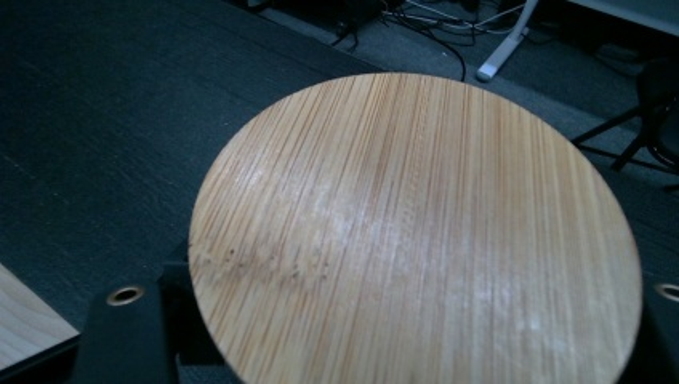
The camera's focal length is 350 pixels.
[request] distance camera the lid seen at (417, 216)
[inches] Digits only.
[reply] 2.7
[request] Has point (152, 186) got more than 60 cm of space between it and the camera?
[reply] No.
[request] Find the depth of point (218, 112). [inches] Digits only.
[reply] 15.3
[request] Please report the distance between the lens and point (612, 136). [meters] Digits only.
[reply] 1.420
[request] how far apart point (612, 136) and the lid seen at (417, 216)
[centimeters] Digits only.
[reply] 176.4
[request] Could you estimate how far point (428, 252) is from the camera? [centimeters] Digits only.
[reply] 6.4
